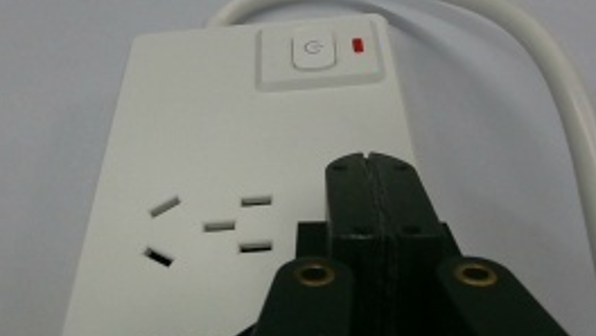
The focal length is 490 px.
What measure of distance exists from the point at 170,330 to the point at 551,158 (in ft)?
0.397

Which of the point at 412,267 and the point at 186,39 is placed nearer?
the point at 412,267

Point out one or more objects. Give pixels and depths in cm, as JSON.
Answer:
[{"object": "red indicator", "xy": [357, 46], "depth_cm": 14.8}]

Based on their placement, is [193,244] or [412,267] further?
[193,244]

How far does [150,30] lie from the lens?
0.203 m

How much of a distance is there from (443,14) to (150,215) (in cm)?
13.8

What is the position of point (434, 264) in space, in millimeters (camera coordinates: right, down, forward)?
(21, 15, 76)

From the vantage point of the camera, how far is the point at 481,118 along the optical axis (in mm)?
161

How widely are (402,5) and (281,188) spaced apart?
0.114 metres

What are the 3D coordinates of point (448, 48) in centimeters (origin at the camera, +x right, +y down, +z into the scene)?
(5.7, -4.5, 18.1)

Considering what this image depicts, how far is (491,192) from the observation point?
0.474ft

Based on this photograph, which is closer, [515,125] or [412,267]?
[412,267]

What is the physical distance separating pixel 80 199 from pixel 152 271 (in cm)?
5.8

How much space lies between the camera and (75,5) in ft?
0.717

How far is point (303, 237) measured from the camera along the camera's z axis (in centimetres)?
9.0

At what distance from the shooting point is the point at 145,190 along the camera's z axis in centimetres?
12.8

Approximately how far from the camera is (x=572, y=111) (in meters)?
0.105

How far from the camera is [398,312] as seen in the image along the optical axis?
0.255 ft
